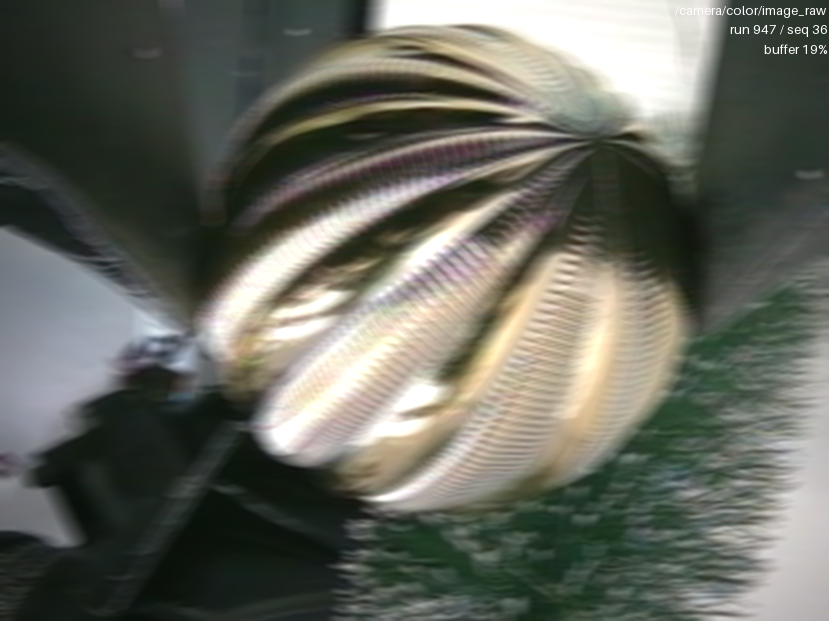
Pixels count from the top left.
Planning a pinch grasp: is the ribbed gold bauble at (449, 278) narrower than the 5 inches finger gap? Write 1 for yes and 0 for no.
1

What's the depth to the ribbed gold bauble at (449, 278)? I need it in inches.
4.6 inches

